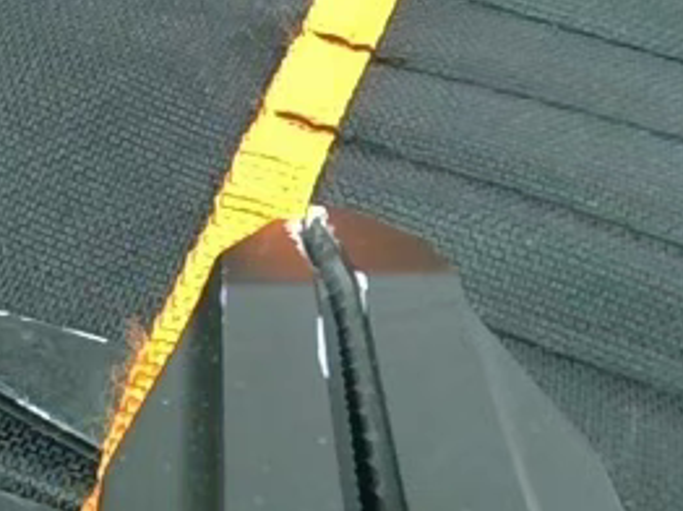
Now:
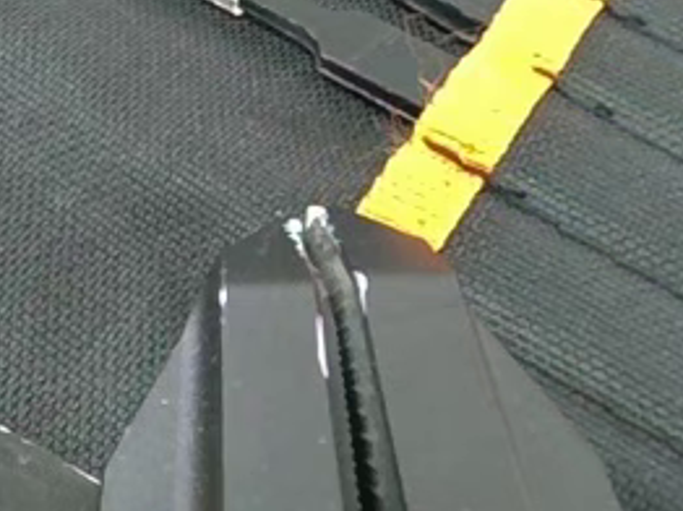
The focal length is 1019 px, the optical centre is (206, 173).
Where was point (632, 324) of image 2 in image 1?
[518, 135]
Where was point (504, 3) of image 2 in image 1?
out of view
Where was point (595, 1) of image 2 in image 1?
out of view
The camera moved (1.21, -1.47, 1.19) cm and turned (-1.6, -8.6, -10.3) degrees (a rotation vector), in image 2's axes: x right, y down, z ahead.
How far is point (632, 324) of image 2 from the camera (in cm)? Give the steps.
Match in image 1: (518, 135)
Lens distortion: small
Corrected for the turn = (518, 135) rotated by (1.6, 8.6, 10.3) degrees = (699, 178)
Disparity in y = 178 - 324 = -146 px
Pixels from centre = 178 - 173 = 5 px
Depth = (focal length * move down - pixels from centre * move ahead) / disparity = (1019 * (-1.47) - 5 * 1.19) / (-146) = (-1497.93 - 5.95) / (-146) = -1503.88 / (-146) = 10.3 cm
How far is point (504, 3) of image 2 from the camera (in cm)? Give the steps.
Match in image 1: out of view, so can't triangulate
Depth: about 12.4 cm
